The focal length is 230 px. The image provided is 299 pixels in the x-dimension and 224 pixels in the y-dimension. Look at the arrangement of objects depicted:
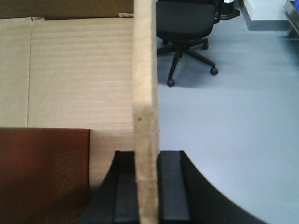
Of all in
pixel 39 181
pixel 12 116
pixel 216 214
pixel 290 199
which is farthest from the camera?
pixel 290 199

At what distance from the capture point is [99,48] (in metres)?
0.289

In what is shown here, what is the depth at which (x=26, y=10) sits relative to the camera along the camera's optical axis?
277 mm

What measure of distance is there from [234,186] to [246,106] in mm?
455

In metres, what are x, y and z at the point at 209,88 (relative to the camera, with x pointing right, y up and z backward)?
(0.359, 0.098, -1.385)

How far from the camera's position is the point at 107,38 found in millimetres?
291

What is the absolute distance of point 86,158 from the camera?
264 millimetres

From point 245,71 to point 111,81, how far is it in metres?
1.340

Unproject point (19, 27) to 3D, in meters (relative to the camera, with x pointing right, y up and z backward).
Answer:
(-0.164, 0.097, -0.296)

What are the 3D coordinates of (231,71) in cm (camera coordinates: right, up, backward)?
(50.8, 20.4, -144.8)

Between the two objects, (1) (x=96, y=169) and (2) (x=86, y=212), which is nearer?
(2) (x=86, y=212)

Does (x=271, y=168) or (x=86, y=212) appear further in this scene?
(x=271, y=168)

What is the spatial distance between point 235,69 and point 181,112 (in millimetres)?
458

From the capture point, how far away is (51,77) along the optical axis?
291 mm

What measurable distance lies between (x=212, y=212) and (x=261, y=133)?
4.268ft

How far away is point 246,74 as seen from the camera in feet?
4.700

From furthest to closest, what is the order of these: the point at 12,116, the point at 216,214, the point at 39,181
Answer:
the point at 12,116 > the point at 39,181 > the point at 216,214

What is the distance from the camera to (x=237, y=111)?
130.2 centimetres

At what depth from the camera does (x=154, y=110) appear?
81 mm

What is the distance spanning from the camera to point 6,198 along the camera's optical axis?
0.182 meters

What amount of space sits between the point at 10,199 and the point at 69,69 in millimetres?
159

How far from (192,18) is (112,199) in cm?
126.6

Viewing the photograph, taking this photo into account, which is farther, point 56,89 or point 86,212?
point 56,89
